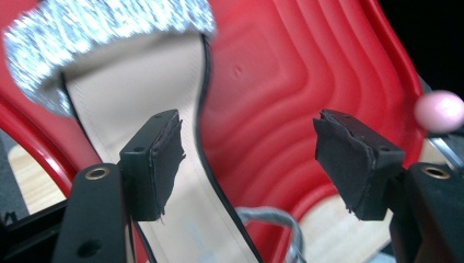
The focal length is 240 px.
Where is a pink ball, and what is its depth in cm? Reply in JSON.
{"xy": [439, 109], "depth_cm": 17.9}
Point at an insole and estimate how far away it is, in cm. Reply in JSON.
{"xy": [161, 73], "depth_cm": 14.3}
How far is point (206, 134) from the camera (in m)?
0.159
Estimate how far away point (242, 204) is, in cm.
17.3
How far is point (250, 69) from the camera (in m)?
0.165
